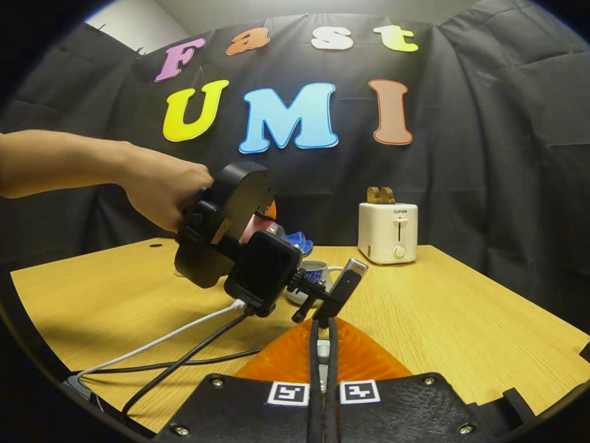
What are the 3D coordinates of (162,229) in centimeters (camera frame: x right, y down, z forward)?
(-53.9, 3.8, 81.8)

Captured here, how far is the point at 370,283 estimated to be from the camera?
411 mm

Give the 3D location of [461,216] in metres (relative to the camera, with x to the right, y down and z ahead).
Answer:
(0.566, -0.021, 0.637)

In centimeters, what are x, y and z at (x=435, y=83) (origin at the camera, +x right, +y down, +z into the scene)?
(54.6, -64.3, 63.4)

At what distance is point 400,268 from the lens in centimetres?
48.6

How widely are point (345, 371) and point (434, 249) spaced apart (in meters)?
0.699

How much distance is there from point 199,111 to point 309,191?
0.582 m

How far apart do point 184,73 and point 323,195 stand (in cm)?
95.1

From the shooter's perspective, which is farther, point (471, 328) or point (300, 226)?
point (300, 226)

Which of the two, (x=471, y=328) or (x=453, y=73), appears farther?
(x=453, y=73)

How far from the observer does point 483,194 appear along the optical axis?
0.564 meters

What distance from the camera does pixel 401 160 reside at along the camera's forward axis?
2.334 ft

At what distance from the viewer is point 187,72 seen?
77.3 centimetres

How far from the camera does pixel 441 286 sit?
34.3cm

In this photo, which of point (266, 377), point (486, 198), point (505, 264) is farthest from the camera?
point (486, 198)

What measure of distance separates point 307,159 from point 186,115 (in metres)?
0.556

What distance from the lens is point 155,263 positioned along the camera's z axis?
527mm

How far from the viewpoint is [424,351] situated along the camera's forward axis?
0.575 feet

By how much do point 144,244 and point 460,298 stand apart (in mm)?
1013

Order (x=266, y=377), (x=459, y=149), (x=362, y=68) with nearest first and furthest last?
1. (x=266, y=377)
2. (x=459, y=149)
3. (x=362, y=68)

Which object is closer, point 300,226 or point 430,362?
point 430,362

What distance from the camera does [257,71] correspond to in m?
0.752

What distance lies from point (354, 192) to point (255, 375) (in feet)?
2.379
